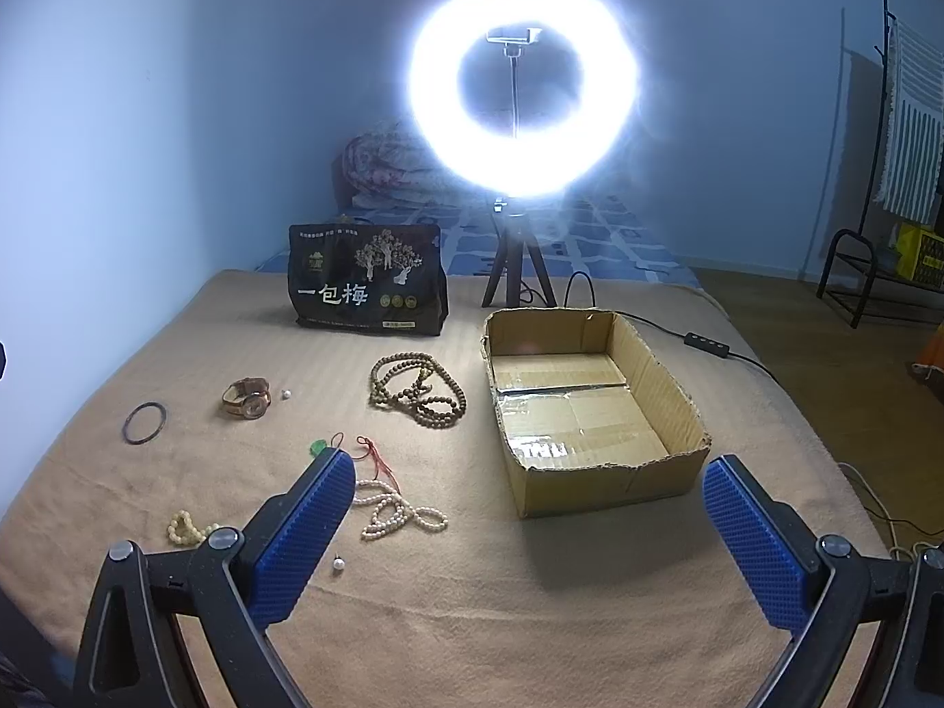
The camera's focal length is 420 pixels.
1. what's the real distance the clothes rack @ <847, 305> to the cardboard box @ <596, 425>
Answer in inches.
75.2 inches.
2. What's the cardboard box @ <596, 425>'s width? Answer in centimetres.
18.9 centimetres.
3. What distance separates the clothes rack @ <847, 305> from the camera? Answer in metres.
1.606 metres.
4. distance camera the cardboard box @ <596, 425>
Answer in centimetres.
42.7 centimetres.
